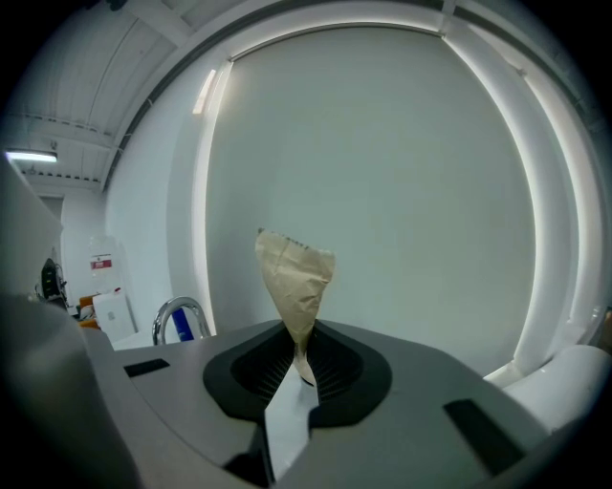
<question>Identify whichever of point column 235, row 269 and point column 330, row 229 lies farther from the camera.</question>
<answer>point column 235, row 269</answer>
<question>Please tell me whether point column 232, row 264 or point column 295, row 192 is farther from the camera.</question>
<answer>point column 232, row 264</answer>
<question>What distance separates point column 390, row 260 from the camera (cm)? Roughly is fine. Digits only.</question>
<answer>36</answer>
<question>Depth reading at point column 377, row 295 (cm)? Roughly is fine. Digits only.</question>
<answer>37</answer>
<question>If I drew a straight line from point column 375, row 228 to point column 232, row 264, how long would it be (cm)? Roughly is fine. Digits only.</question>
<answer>49</answer>
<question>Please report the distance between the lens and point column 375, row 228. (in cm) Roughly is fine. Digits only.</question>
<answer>37</answer>
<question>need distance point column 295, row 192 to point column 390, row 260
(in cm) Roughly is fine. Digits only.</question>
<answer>34</answer>
